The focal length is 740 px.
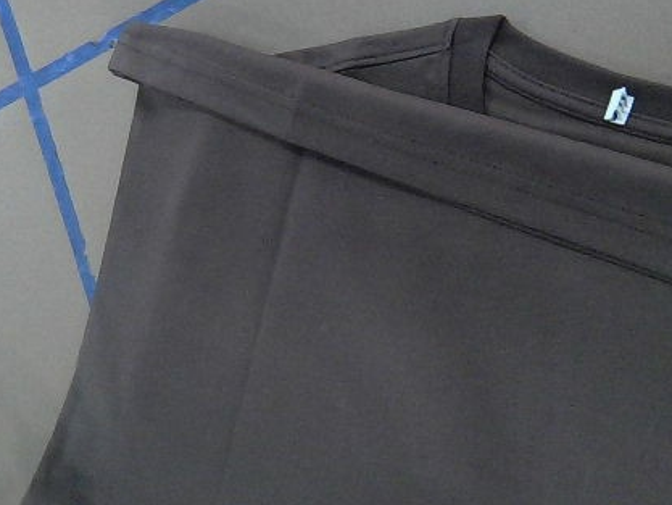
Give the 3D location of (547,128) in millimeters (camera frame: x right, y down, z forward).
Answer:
(94, -55, 331)

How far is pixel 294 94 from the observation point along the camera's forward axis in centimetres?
36.1

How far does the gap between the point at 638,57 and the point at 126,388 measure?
0.30m

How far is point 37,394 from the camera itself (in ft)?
1.38

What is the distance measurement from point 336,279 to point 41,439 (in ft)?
0.65

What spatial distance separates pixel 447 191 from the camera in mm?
343

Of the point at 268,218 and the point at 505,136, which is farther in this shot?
the point at 268,218

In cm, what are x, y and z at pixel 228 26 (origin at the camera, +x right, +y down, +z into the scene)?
(-5.5, -11.5, 37.6)

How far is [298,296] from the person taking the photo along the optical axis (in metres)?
0.37

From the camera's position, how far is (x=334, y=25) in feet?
1.18

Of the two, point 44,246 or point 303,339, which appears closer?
point 303,339

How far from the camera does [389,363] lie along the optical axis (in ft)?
1.16

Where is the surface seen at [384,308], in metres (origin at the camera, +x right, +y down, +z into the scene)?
(0.023, 0.027, 0.355)

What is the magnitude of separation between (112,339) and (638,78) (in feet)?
0.95

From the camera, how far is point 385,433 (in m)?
0.36

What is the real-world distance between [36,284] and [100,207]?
0.06 m

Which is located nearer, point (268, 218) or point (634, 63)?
point (634, 63)

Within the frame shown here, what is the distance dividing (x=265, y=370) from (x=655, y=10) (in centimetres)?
24.3

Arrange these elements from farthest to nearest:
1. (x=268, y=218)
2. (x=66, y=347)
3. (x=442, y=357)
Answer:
(x=66, y=347) > (x=268, y=218) > (x=442, y=357)

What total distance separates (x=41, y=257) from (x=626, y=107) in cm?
31.3

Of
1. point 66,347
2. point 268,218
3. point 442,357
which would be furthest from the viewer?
point 66,347

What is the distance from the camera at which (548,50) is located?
327mm

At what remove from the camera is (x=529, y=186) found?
0.33 metres
